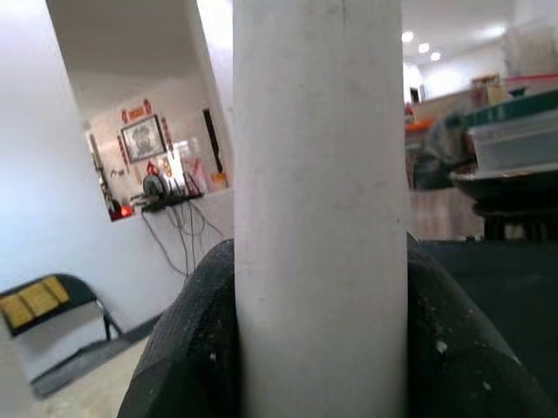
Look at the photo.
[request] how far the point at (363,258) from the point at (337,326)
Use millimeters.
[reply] 12 millimeters
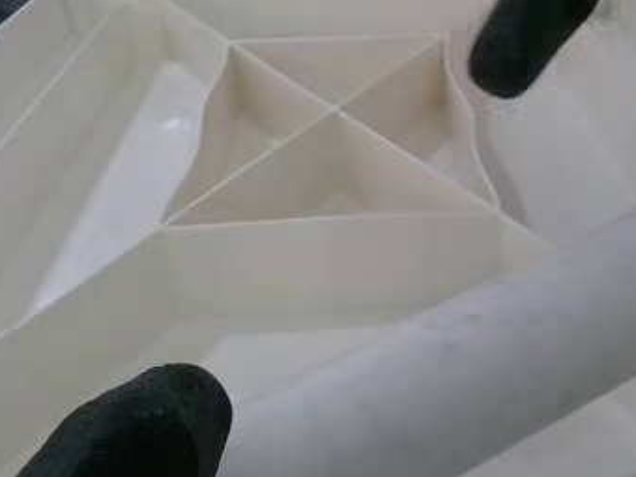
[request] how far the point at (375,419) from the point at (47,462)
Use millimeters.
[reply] 52 millimeters
